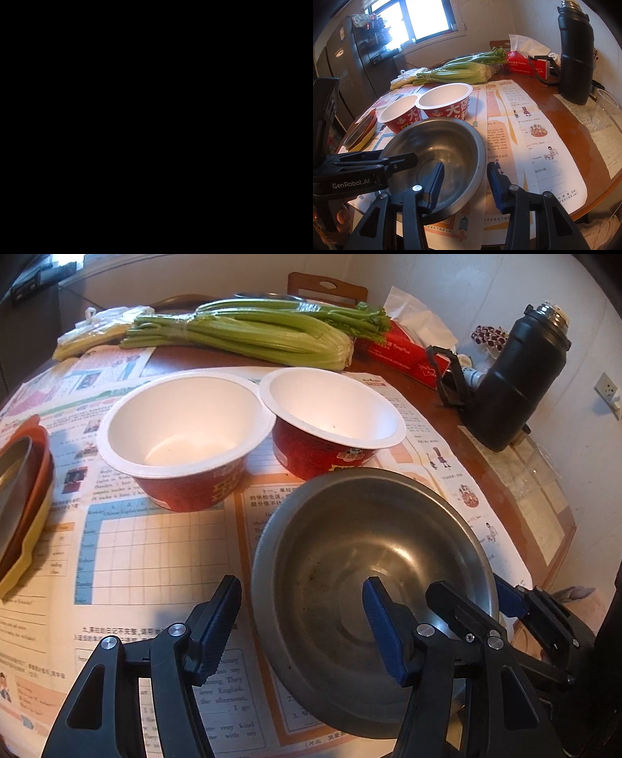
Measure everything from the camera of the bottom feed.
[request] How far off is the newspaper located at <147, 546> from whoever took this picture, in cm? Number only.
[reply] 12.4
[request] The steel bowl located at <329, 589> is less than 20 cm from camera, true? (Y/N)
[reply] Y
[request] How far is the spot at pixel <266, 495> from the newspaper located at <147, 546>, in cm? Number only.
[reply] 8.5
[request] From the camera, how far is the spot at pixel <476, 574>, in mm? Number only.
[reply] 131
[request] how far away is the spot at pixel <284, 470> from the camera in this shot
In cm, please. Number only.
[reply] 18.3
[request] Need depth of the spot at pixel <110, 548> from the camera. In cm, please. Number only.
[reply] 11.6
